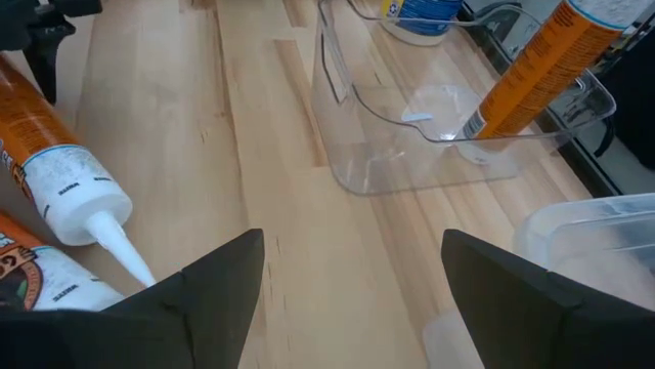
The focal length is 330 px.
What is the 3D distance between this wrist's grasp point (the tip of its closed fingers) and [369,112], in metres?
0.136

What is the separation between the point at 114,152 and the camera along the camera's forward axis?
289mm

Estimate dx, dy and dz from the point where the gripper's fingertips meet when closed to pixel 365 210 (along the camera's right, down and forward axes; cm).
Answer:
(2.8, 0.4, 19.9)

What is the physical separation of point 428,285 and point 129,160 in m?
0.280

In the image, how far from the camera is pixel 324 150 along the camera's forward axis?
1.110ft

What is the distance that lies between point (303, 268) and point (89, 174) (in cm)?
16.3

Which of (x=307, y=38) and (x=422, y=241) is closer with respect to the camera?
(x=422, y=241)

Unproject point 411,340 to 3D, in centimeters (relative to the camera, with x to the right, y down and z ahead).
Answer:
(6.7, 11.8, 25.2)

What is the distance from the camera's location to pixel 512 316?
7.3 centimetres

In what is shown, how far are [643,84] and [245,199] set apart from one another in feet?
7.793

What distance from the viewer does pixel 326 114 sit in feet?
1.001

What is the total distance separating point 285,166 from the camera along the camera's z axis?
317 millimetres

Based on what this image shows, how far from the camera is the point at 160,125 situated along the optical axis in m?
0.314

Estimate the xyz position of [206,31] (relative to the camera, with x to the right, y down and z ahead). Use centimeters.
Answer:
(-14.6, -19.0, 40.5)

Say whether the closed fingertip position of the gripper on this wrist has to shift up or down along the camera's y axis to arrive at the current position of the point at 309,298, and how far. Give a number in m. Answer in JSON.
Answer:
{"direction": "down", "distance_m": 0.068}

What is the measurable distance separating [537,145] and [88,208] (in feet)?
1.189

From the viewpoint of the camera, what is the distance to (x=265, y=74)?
1.255ft

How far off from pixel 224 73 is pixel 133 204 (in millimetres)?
180

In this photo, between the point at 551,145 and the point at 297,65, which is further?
the point at 297,65

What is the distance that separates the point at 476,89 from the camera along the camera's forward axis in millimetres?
450

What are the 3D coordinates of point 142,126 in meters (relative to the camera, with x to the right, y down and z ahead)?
(-0.171, -0.056, 0.310)

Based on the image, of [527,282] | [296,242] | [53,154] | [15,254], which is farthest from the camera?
[296,242]

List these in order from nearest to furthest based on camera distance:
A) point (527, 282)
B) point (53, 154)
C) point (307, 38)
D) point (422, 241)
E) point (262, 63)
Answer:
point (527, 282) < point (53, 154) < point (422, 241) < point (262, 63) < point (307, 38)

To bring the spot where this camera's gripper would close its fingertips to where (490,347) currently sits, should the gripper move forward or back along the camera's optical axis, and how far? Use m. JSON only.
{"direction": "back", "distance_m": 0.028}

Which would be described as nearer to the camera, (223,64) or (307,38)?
(223,64)

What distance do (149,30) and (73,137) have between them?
0.705ft

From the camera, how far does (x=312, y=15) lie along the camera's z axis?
1.537ft
